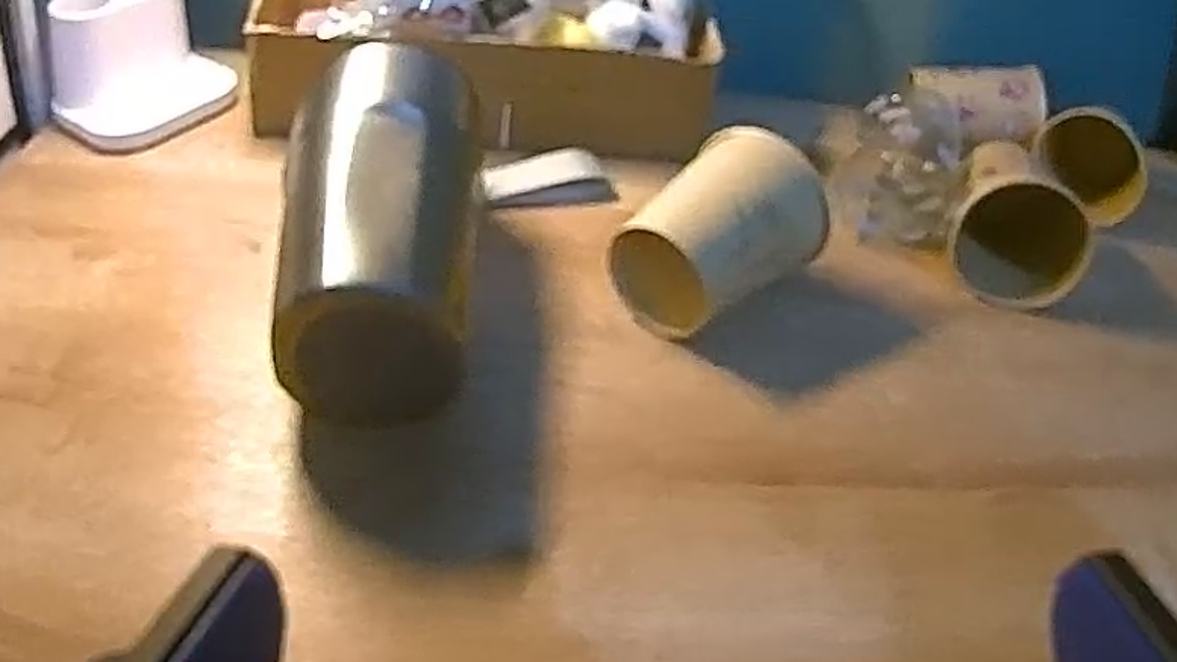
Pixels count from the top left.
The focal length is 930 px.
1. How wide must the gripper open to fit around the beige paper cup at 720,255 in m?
0.059
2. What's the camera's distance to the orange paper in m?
Not in this picture.
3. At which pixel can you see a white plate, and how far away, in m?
Not in this picture.
